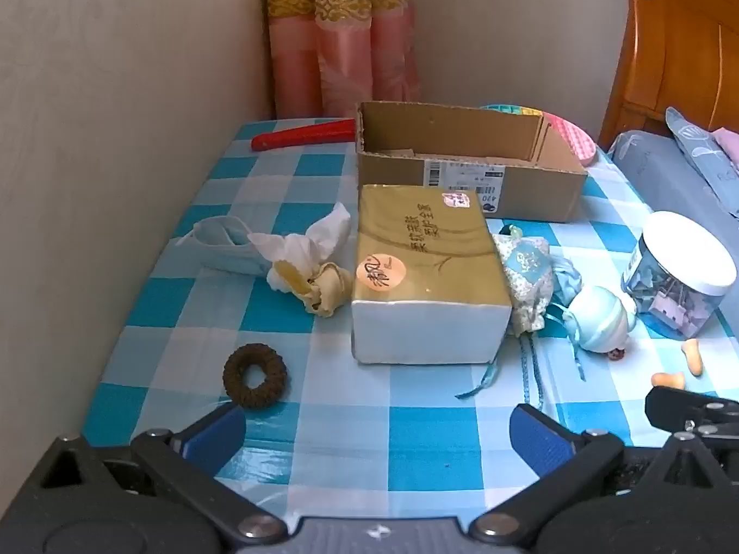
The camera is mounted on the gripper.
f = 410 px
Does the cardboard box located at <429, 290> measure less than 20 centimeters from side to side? Yep.
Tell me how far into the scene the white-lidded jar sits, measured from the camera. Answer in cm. Approximately 24 centimeters.
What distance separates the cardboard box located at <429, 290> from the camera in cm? Approximately 23 centimeters.
